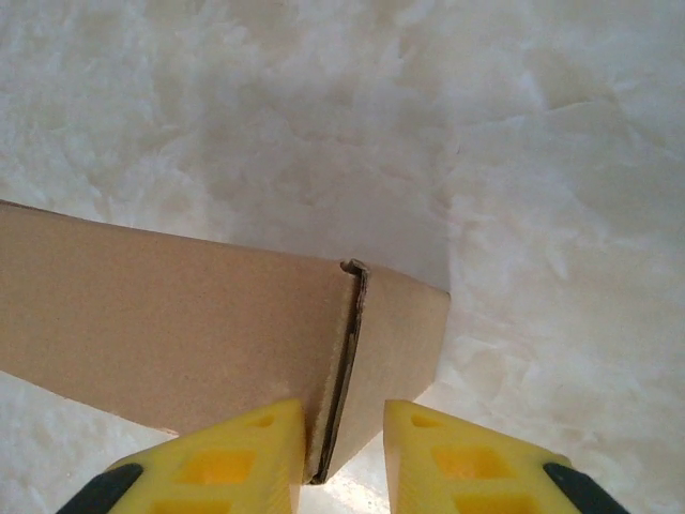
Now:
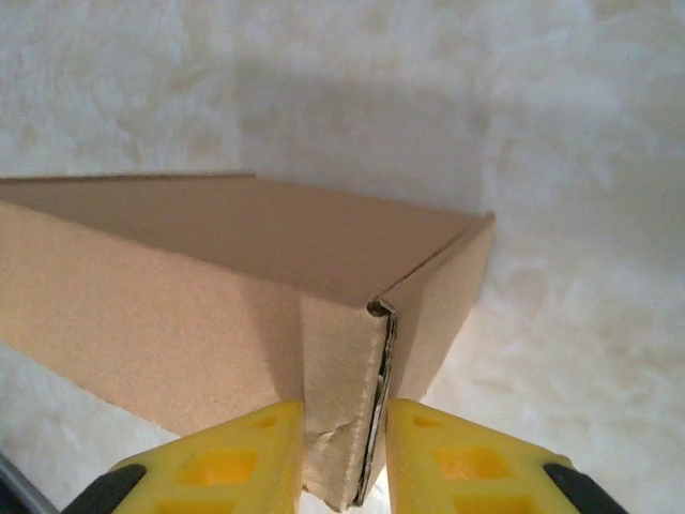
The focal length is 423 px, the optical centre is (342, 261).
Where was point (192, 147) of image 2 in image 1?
[162, 208]
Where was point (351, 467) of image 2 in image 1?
moved
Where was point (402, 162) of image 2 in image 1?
[368, 237]
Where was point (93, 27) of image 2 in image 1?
[64, 78]
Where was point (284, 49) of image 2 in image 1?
[253, 115]
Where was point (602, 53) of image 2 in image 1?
[556, 141]
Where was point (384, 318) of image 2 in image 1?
moved
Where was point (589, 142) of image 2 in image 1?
[544, 228]
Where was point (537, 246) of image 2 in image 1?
[496, 328]
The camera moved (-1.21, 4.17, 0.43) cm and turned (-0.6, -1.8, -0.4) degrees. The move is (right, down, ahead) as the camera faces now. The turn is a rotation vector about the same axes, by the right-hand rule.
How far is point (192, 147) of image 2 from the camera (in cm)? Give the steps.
In image 1: (162, 208)
Lens distortion: small
Corrected for the turn = (162, 208) rotated by (0.6, 1.8, 0.4) degrees = (178, 203)
Shift in y = 203 - 147 = 56 px
Pixels from centre = 203 - 261 = -58 px
Depth = (focal length * move down - pixels from centre * move ahead) / shift = (423 * 4.17 - (-58) * 0.43) / 56 = (1763.91 - (-24.94)) / 56 = 1788.85 / 56 = 31.9 cm
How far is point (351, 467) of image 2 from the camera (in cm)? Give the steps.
In image 1: it moved, so can't triangulate
Depth: about 9.5 cm
